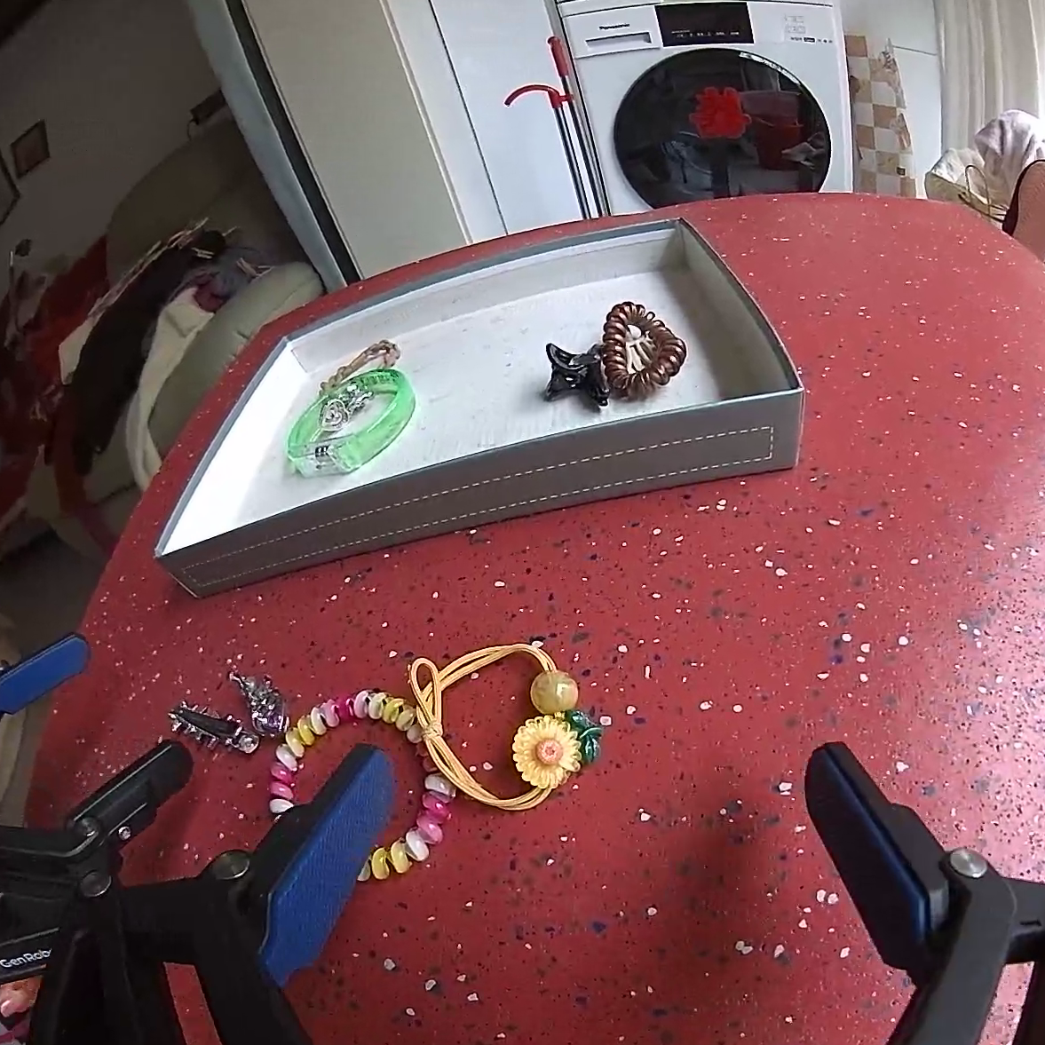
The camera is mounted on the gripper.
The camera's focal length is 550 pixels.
### how wide would u say the flower at (x=545, y=746) is
Use meters. No need to be exact. Answer in a sentence.
The true width of the flower at (x=545, y=746) is 0.02 m.

